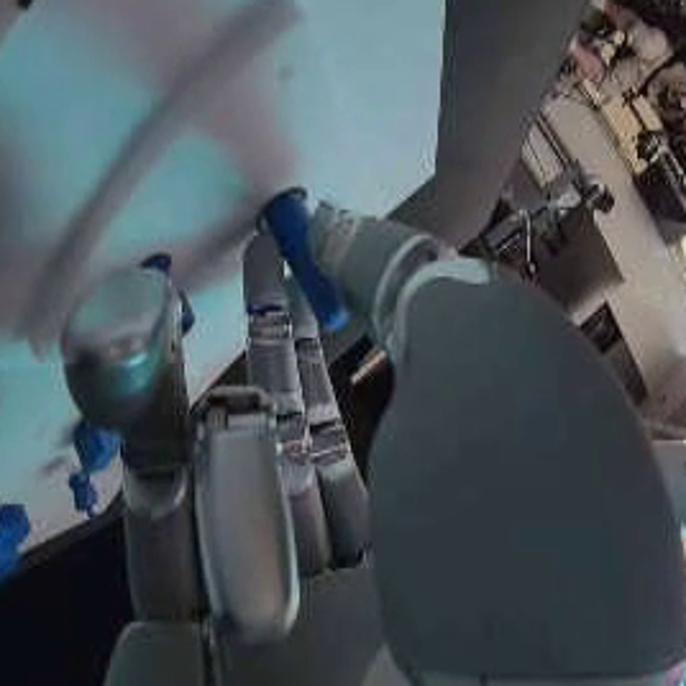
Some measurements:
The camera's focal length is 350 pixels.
Out of pixel [449, 16] and pixel [408, 129], which is closer in? Tell me briefly.
Depth-wise, of pixel [449, 16] and pixel [408, 129], the nearer is pixel [449, 16].
Depth estimate for pixel [275, 236], please. Tell me briefly.
Pixel [275, 236] sits 0.120 meters from the camera.
Pixel [561, 275]: more than 2 meters from the lens or not? Yes or no?
no
